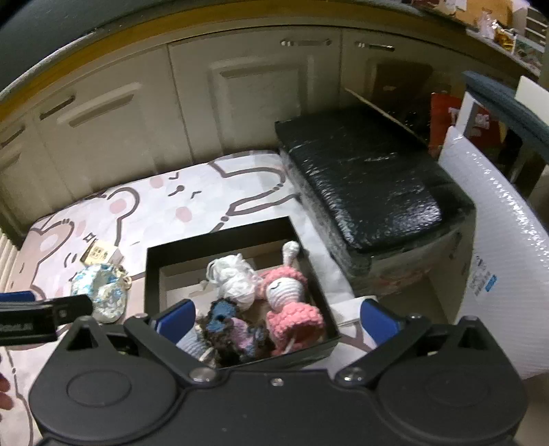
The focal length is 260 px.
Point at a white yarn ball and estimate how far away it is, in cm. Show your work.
Position in the image: (237, 278)
Opposite edges: (215, 259), (253, 302)
Size in the image = sqrt((253 - 215)^2 + (302 - 259)^2) = 57 px
Real size: about 7.2 cm
Depth = focal length * real size / size in the image = 260 * 7.2 / 57 = 32.8 cm
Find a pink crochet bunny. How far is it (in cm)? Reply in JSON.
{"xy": [285, 288], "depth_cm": 28.8}
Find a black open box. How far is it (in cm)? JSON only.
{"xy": [220, 240], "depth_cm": 34.1}
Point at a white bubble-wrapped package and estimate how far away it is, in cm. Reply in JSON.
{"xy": [498, 233], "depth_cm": 28.7}
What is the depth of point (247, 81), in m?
0.450
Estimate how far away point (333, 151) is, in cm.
42.1
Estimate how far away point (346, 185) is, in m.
0.368
